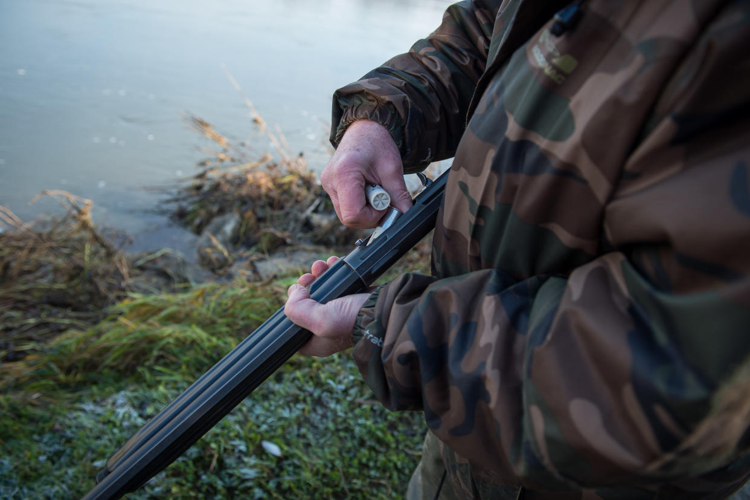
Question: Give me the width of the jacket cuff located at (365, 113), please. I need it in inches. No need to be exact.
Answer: 3 in

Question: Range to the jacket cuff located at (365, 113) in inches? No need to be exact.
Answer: 28 in

